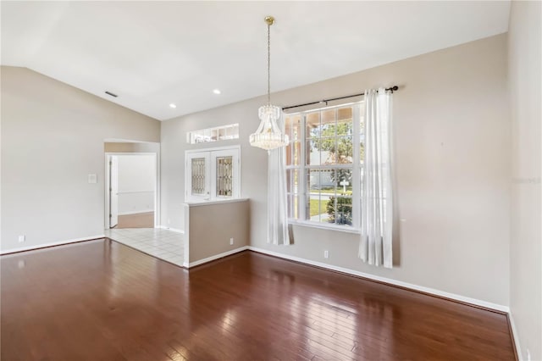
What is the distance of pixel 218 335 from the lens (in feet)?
7.75

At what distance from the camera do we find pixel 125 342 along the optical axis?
7.39ft

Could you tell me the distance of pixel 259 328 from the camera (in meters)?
2.47

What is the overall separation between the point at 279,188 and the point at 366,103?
1941 millimetres

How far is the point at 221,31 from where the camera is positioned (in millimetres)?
3240

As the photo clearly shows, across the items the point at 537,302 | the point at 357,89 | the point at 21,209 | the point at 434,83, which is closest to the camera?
the point at 537,302

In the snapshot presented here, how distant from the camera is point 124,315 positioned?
106 inches

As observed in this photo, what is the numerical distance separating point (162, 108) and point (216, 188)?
243 cm

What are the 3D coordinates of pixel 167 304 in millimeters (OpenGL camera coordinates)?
(-1206, -1442, -2939)

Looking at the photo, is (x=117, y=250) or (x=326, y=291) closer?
(x=326, y=291)

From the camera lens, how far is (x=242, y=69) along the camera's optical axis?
4070 millimetres

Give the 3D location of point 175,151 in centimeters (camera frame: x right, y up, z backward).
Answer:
(-256, 79, -680)

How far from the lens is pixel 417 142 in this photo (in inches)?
129

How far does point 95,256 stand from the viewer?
4.73 meters

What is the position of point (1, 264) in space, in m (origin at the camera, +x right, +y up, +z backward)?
(-4.53, -1.42, -4.25)

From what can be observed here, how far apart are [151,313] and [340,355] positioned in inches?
78.3

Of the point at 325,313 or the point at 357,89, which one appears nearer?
the point at 325,313

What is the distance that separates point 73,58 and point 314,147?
4.50 m

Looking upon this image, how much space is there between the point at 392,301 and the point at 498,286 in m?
1.12

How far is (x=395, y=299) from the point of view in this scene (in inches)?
121

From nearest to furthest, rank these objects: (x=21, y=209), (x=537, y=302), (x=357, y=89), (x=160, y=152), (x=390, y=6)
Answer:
(x=537, y=302)
(x=390, y=6)
(x=357, y=89)
(x=21, y=209)
(x=160, y=152)

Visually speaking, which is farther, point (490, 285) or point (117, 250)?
point (117, 250)

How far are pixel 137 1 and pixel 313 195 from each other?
3.54 metres
